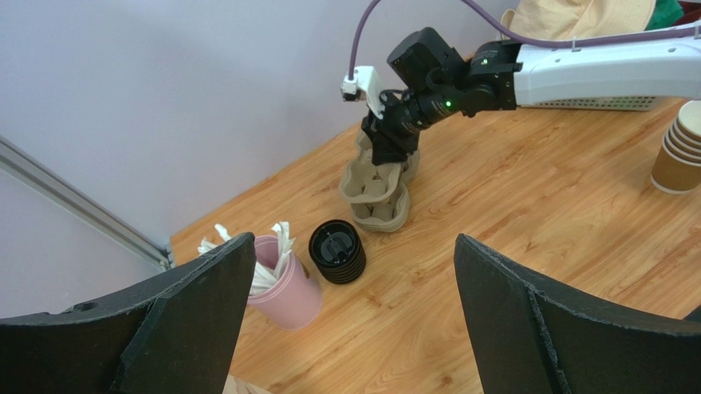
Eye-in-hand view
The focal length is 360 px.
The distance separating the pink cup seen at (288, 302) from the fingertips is 0.447 m.
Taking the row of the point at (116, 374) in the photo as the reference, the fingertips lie above it.
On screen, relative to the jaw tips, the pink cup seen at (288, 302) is lower.
